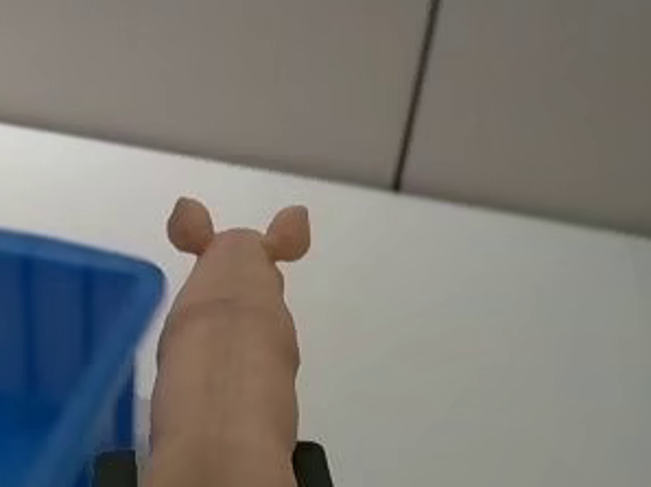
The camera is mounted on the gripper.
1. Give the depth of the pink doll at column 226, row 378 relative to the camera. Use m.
0.163m
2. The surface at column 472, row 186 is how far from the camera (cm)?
54.4cm
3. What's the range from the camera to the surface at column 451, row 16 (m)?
0.494m
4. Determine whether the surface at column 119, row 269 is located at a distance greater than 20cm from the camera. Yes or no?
yes
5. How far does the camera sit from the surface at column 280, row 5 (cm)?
50.0cm
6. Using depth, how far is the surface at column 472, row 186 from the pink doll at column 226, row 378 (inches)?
15.8in
